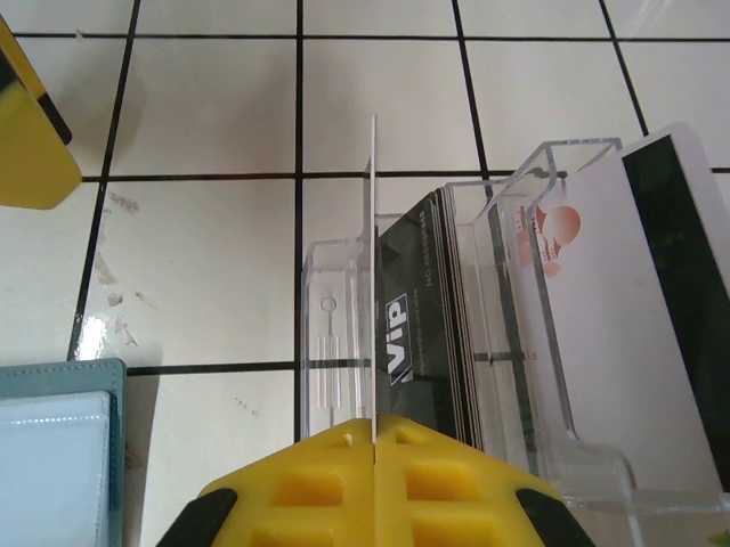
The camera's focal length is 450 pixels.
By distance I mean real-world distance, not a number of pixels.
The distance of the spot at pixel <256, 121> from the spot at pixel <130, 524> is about 20.0 centimeters.
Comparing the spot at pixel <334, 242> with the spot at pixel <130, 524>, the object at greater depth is the spot at pixel <334, 242>.
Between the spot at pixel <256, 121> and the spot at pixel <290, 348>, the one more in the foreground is the spot at pixel <290, 348>.
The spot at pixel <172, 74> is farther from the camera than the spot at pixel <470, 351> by 12.8 centimeters.
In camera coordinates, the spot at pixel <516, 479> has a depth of 6.5 centimeters.
